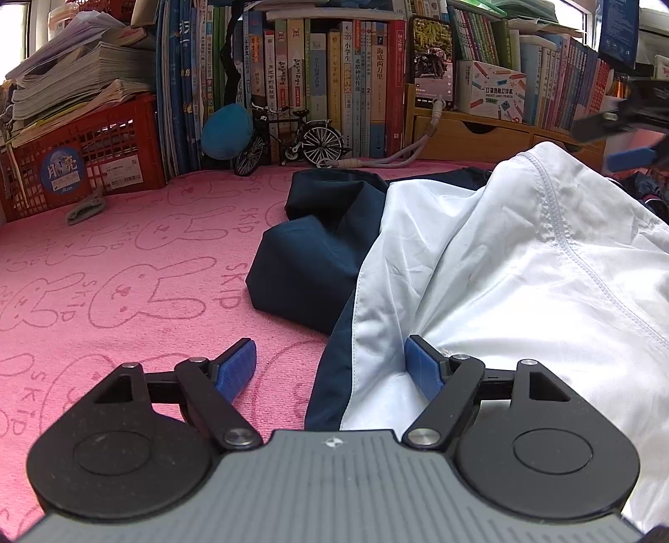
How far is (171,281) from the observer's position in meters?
0.209

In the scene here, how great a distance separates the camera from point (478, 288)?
6.31 inches

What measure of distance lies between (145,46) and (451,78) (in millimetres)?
473

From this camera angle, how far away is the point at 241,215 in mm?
297

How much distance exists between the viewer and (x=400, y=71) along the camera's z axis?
0.373 metres

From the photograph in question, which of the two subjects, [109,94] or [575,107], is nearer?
[109,94]

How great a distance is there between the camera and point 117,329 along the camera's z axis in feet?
0.543

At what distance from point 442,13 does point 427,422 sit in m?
0.578

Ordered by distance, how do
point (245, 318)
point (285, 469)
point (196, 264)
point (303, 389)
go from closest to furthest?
point (285, 469) → point (303, 389) → point (245, 318) → point (196, 264)

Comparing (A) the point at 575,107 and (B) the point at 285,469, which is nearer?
(B) the point at 285,469

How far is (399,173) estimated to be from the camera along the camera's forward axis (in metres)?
0.407

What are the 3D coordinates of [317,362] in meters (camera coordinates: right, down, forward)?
(-0.008, 0.048, 0.157)

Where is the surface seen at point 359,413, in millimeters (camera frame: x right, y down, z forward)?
(11, 59, 118)

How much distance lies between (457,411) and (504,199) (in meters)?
0.157

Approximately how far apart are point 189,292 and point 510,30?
649mm

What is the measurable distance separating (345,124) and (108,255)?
37.4cm

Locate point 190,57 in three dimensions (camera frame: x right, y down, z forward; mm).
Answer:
(-188, -278, 307)

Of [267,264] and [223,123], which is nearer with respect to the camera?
[267,264]

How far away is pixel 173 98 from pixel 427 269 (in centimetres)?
39.4

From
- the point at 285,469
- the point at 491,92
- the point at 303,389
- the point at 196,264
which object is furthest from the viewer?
the point at 491,92

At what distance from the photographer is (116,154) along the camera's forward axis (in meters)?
0.340

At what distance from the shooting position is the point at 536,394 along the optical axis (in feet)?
0.260

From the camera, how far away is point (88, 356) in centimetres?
14.5
